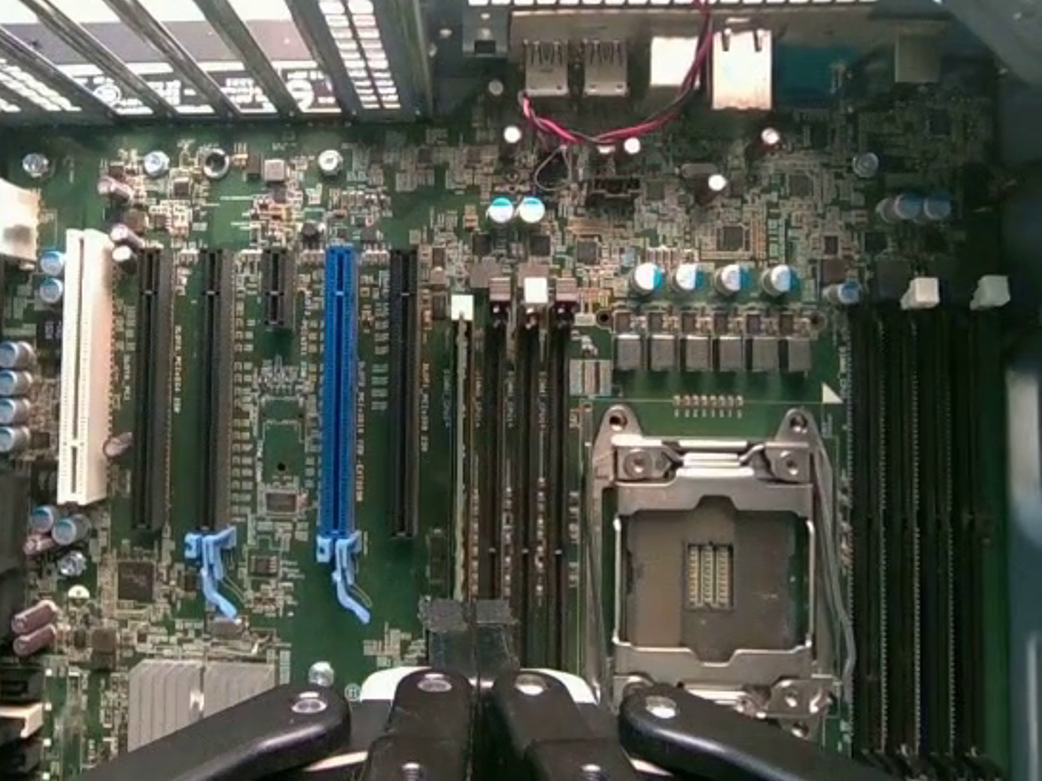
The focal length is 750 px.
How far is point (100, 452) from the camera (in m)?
0.240
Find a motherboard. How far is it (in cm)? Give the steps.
Pixel: (366, 374)
Endpoints: (2, 439), (872, 409)
Size in pixels = √((872 - 2)² + (439 - 409)²) = 871 px
True size ≈ 27.6 cm
Distance from the camera = focal length · true size / size in pixels = 750 · 27.6 / 871 = 23.8 cm
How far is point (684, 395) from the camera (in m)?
0.238
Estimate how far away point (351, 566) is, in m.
0.233
